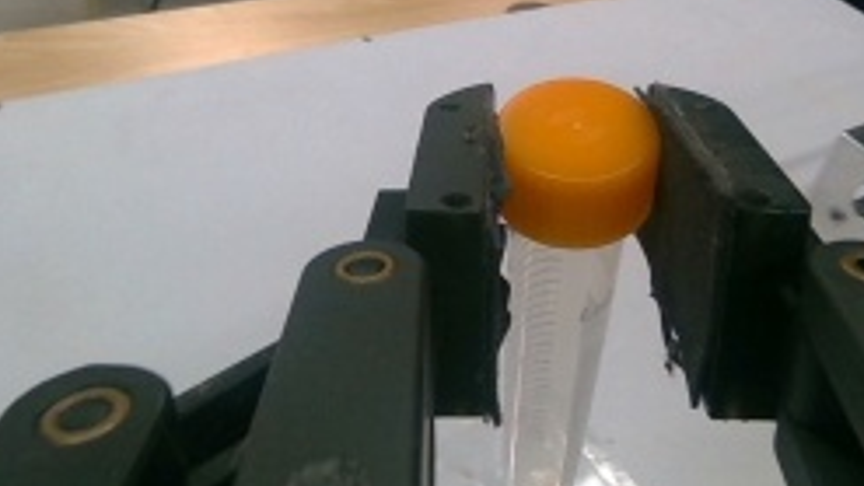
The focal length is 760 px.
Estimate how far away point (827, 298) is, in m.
0.07
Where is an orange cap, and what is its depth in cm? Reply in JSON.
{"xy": [578, 127], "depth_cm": 8.5}
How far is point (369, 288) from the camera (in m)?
0.07
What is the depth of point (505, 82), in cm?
45.5
